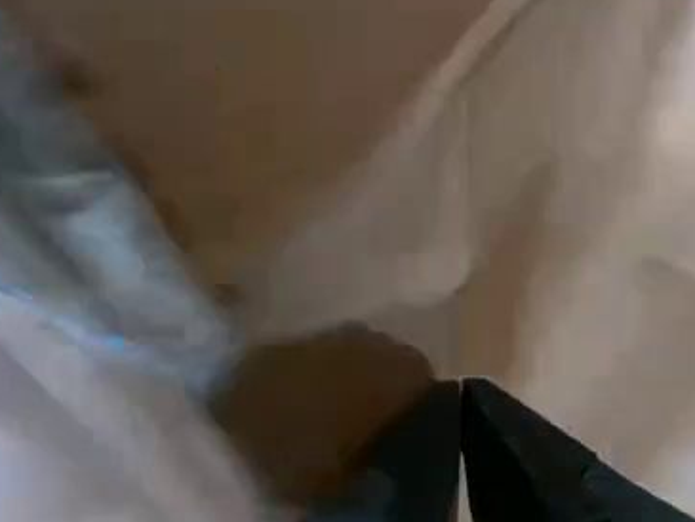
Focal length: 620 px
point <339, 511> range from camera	2.4 inches
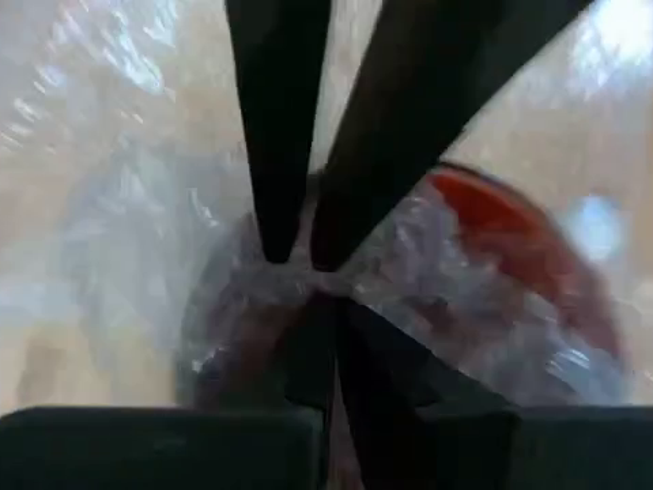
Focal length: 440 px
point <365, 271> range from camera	4.7 inches
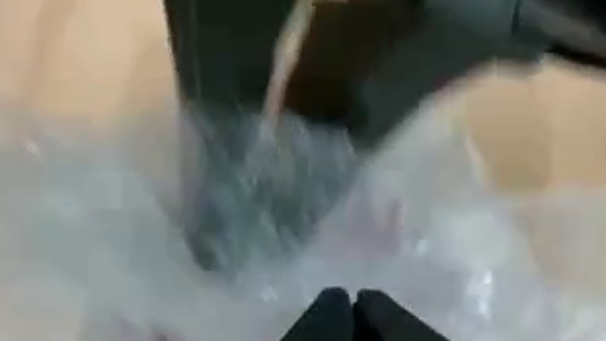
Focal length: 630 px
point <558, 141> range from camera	10.9 inches
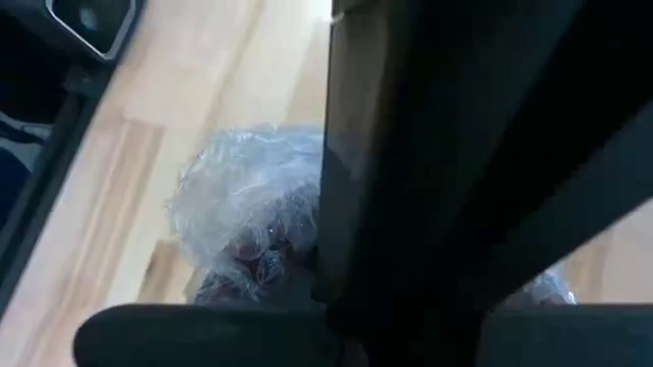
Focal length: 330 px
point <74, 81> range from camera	6.6 inches
